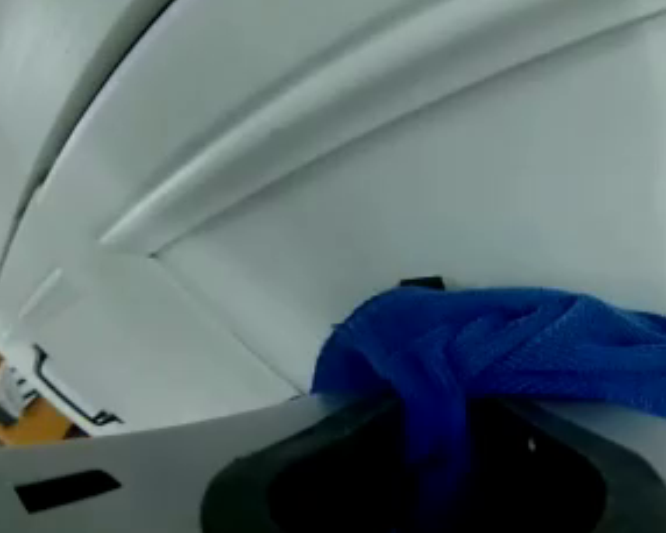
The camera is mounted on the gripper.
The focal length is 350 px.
> What distance is there between the blue cloth near (529, 347) and point (480, 394)? Use millimetres. Digits only.
20
> How far does the blue cloth near (529, 347) lie from the point of view of this shot? Use millimetres. Digits only.
93
> Depth to point (541, 352), please. Use millimetres. Digits only.
92
> How far is point (415, 441) from where the picture was taken? Use millimetres. Digits only.
101
